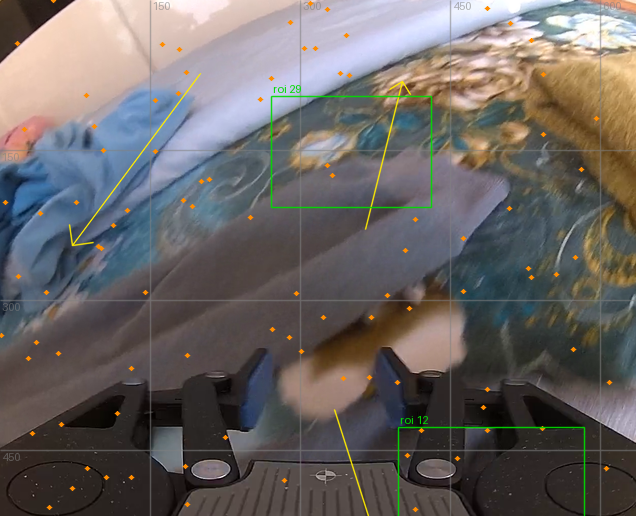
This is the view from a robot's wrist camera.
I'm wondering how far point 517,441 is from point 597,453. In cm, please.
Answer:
1.7
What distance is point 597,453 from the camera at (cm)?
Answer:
5.0
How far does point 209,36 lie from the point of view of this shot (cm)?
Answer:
149.1
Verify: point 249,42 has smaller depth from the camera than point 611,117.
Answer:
No.
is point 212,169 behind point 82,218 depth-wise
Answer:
Yes.
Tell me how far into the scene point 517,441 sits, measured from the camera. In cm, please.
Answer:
5.9
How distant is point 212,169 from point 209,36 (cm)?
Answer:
144.3
